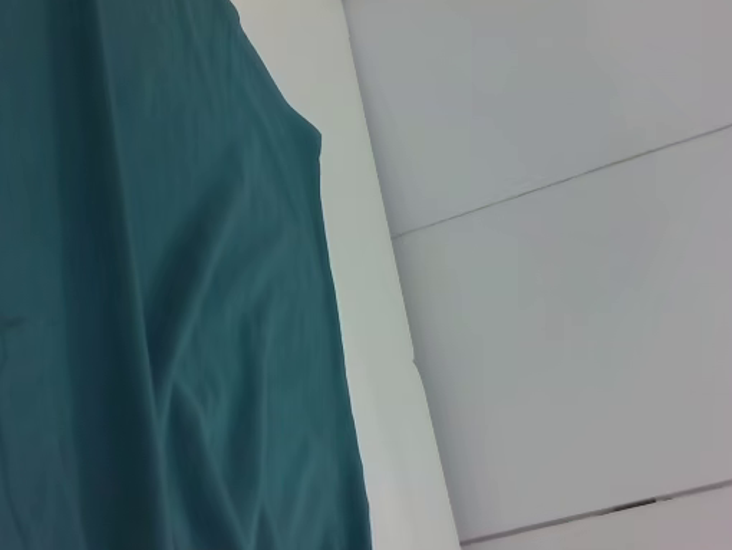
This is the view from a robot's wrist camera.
The straight-line distance between the surface at (625, 200) and the surface at (481, 99) is 23.2 centimetres.
The camera sees the surface at (704, 316) at a depth of 95.4 centimetres.
The camera depth at the surface at (481, 99) is 113.9 centimetres.
From the lens, the surface at (625, 200) is about 102.8 centimetres away.
The distance separating the surface at (220, 203) and the surface at (416, 185) is roughly 61.9 centimetres.
Measured in 3D, the distance from the surface at (455, 81) to the surface at (604, 125) is 20.5 centimetres.
As far as I can tell, the surface at (604, 125) is 106.9 centimetres from the camera.
